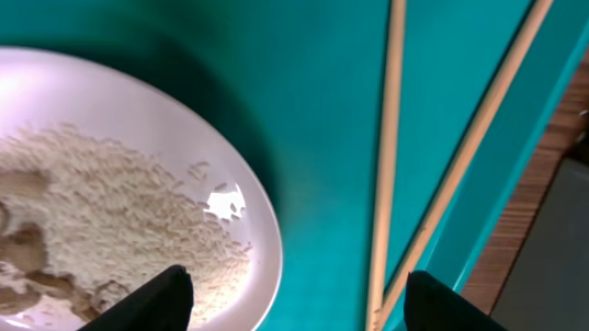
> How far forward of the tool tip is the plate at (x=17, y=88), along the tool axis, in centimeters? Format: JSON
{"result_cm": 6.3}
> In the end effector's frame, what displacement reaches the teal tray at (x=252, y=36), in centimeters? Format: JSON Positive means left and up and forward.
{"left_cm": 1.8, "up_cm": 5.4, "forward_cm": 7.7}
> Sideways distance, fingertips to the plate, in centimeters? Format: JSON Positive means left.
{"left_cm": 10.8}
